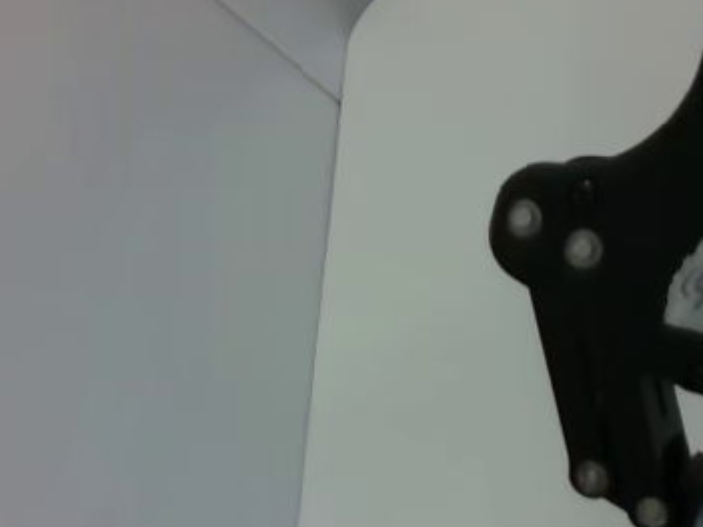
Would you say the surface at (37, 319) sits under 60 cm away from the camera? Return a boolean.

True

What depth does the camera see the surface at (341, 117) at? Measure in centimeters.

67.9 cm

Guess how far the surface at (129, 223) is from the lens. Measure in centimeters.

52.0 cm

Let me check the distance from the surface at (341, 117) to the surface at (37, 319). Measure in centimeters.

26.8 cm

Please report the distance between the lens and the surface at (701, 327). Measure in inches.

5.8 in

